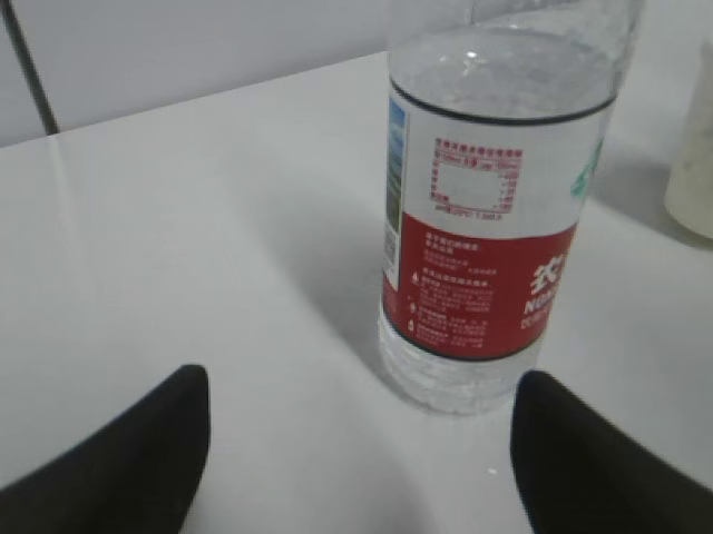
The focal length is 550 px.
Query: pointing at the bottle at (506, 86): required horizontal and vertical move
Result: Right 3.1 cm and up 6.6 cm.
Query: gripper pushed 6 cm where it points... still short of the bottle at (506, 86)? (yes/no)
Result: No.
